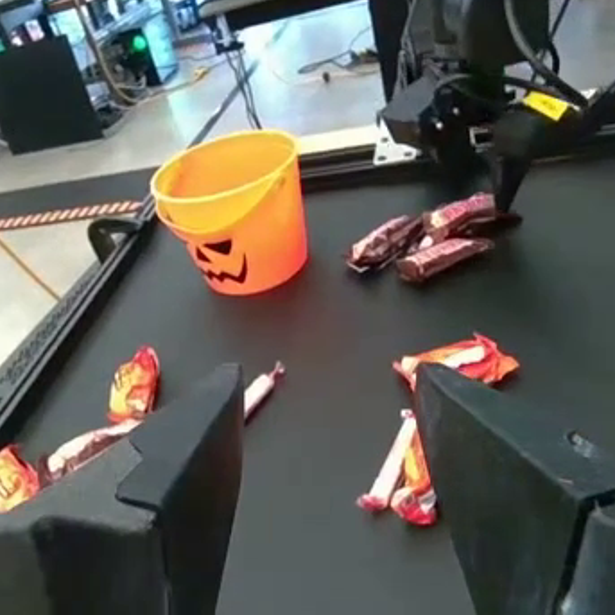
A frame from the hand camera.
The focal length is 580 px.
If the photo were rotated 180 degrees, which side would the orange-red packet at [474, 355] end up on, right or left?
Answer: Left
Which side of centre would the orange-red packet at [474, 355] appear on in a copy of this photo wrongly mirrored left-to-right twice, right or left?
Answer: Right
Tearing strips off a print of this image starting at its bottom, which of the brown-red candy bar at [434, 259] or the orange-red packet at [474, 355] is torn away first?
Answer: The orange-red packet
